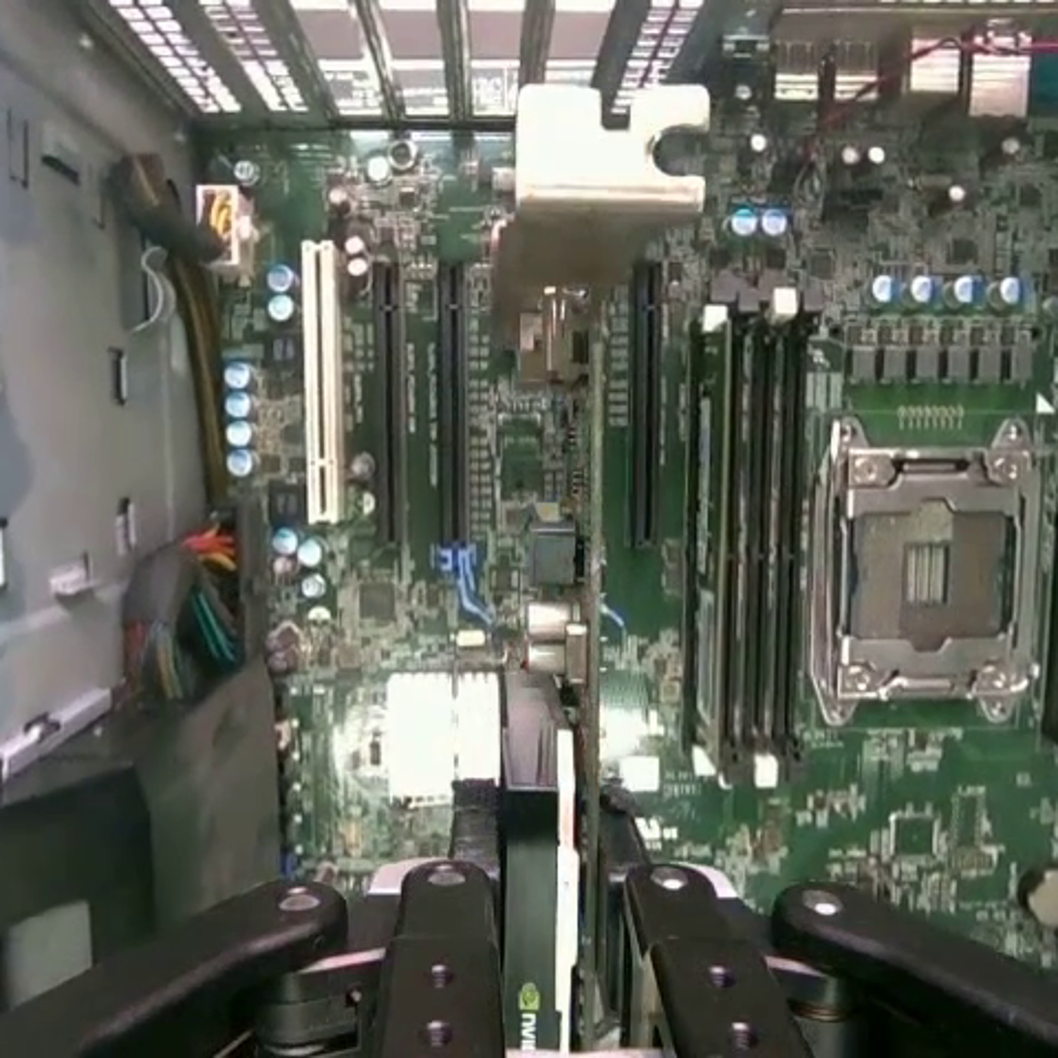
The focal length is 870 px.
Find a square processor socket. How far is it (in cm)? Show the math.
Location: (922, 530)
Edges: (925, 450), (925, 699)
Span in pixels = 699 - 450 = 249 px
Physical span ~ 8.3 cm
Depth = focal length * physical span / span in pixels = 870 * 8.3 / 249 = 29.0 cm
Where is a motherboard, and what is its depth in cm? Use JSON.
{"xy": [891, 644], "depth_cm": 28.6}
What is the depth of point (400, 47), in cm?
21.9
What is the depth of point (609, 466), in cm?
28.2
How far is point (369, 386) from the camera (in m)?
0.279
